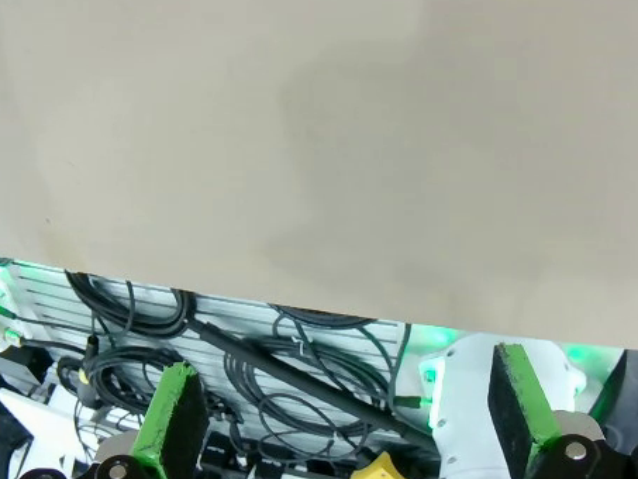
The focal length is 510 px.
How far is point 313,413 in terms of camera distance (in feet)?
2.33

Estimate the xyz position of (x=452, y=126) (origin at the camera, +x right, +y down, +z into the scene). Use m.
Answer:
(0.058, -0.050, 0.215)

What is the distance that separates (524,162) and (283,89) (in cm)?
11.4

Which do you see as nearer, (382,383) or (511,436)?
(511,436)

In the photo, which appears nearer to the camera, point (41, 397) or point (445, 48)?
point (445, 48)

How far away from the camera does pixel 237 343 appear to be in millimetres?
603

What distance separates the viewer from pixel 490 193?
0.23m

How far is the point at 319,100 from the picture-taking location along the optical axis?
0.23 meters

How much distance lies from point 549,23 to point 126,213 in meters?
0.26

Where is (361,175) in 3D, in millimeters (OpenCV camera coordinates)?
(20, -31, 246)

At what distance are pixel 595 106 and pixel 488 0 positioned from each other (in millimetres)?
64

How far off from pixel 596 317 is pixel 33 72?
0.36 m

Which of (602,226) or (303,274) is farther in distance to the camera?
(303,274)

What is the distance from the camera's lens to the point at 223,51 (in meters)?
0.22

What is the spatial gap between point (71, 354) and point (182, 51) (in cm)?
77.4

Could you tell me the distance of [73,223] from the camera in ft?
1.09

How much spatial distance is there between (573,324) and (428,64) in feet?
0.58

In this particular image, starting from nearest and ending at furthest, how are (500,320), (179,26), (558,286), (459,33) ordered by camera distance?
(459,33) → (179,26) → (558,286) → (500,320)

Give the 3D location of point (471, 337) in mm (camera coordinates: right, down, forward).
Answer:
(154, 99, 495)

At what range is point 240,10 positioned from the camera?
205 mm

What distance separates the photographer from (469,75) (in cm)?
19.7

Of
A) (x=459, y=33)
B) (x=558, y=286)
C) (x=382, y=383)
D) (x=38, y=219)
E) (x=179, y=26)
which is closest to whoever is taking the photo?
(x=459, y=33)

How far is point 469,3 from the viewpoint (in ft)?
0.58
